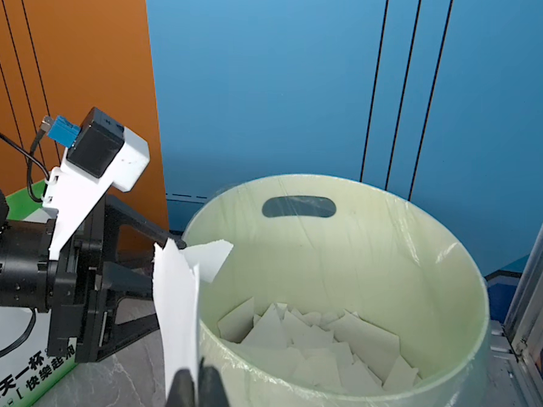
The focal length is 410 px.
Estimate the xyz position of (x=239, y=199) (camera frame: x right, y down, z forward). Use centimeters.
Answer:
(-4.1, -0.6, 48.0)

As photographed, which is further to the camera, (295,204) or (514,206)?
(514,206)

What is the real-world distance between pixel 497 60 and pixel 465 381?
1.324 feet

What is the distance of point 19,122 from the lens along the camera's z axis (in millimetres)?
653

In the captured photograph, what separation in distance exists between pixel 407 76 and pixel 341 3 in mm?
130

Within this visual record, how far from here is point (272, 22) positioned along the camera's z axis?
1.806ft

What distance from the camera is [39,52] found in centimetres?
58.3

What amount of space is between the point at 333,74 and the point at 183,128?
24.3 cm

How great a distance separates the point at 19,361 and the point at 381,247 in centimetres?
48.8

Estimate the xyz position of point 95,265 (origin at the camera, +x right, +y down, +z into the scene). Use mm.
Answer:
(-126, 41, 277)

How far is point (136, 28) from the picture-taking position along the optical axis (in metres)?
0.557

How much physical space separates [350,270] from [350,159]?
0.178m

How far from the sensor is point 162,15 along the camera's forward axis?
0.547m

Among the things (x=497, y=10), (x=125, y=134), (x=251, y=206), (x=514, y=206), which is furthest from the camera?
(x=514, y=206)

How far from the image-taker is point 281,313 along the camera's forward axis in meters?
0.590

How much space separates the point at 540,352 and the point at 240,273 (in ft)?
1.676

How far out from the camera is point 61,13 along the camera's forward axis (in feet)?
1.800

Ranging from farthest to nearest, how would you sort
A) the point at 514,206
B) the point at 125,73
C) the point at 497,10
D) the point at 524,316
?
the point at 524,316, the point at 514,206, the point at 125,73, the point at 497,10

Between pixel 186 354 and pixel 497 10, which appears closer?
pixel 186 354

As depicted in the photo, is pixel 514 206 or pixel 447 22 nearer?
pixel 447 22

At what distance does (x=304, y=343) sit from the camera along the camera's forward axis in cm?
57.6

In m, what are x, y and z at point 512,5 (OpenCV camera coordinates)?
(0.281, -0.223, 0.528)

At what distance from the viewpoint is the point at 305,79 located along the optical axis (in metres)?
0.592
